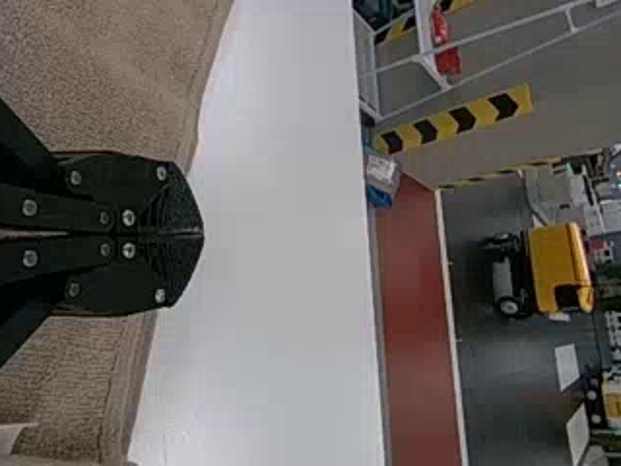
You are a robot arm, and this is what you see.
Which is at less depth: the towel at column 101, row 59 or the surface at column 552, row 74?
I'd say the towel at column 101, row 59.
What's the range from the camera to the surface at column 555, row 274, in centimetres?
I'd say 333.2 cm.
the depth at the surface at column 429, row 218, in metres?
Somewhere near 2.845 m.
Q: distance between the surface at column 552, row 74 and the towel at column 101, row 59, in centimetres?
The distance is about 193.3 cm.
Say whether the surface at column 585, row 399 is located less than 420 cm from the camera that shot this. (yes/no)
no
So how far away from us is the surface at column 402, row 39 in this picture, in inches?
The surface at column 402, row 39 sits about 87.9 in away.
